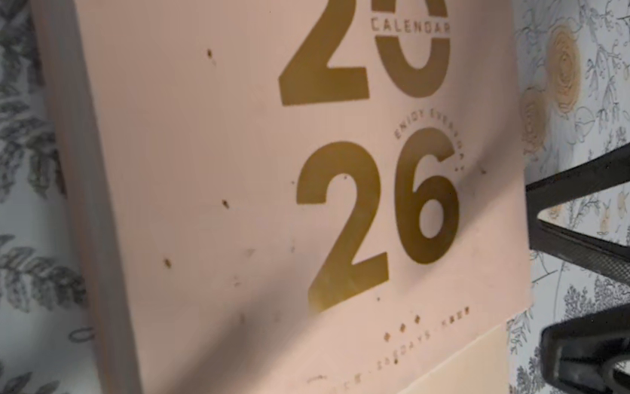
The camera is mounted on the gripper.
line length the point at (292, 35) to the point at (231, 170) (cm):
3.3
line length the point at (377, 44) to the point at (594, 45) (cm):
19.2
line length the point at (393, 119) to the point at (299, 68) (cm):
3.5
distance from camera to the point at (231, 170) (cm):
10.5
